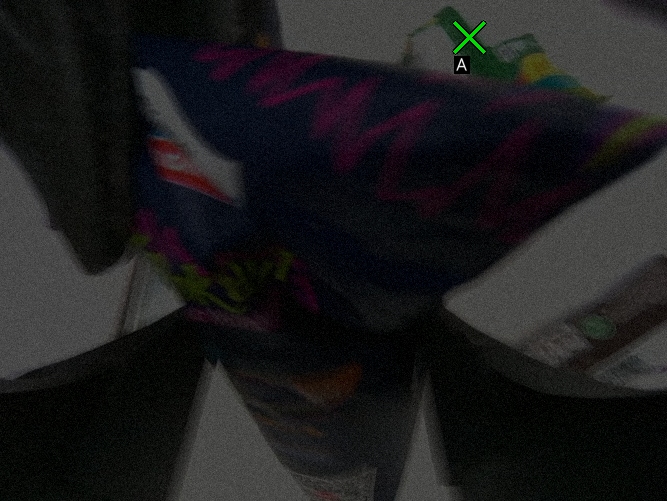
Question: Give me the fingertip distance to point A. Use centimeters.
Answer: 25.1 cm

